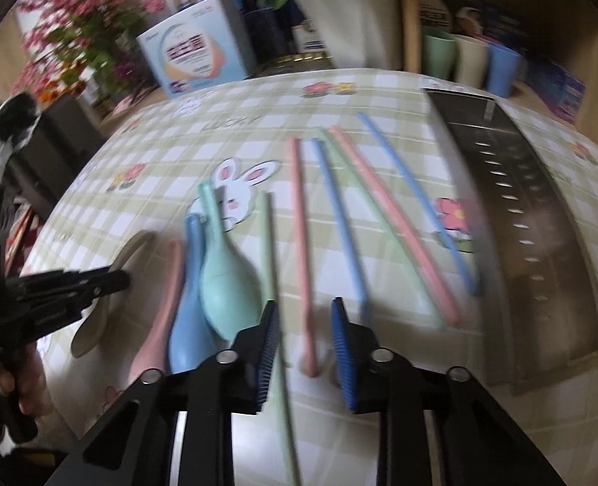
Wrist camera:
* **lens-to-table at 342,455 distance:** 102 mm
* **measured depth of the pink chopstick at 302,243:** 182 mm
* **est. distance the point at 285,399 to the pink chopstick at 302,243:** 106 mm
